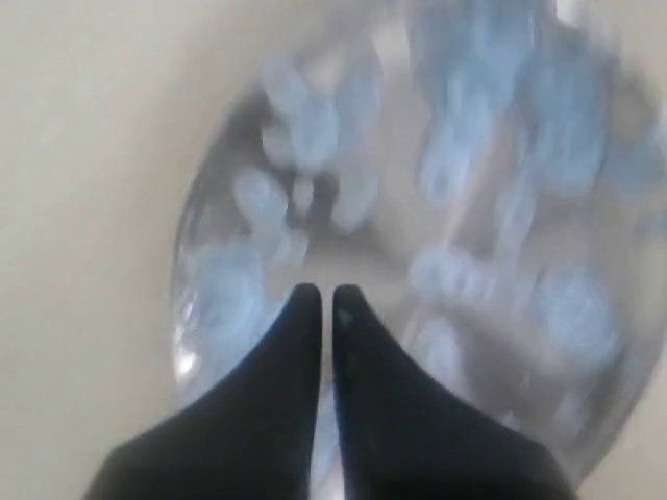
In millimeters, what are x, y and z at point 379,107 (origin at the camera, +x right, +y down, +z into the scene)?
(19, -46, 196)

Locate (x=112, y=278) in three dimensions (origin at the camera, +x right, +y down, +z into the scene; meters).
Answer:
(-0.083, 0.020, 0.195)

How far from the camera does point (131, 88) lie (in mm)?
184

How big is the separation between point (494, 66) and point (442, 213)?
59mm

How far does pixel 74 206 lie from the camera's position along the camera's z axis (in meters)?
0.189

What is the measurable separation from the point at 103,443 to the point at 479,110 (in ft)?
0.648

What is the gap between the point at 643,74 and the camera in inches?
8.14

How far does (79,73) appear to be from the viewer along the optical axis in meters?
0.181

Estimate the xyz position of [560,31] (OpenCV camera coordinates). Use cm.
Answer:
(8.8, -7.5, 20.0)

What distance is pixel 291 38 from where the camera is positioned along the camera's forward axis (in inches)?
7.42

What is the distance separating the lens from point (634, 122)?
0.686 feet

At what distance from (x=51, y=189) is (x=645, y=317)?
0.247m

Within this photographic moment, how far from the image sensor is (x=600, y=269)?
0.716ft

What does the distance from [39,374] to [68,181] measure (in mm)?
75

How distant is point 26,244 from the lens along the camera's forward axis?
0.620 feet

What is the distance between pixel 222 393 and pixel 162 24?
14.9 centimetres

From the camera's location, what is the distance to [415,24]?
0.633 feet

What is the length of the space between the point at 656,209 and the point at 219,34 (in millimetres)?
189
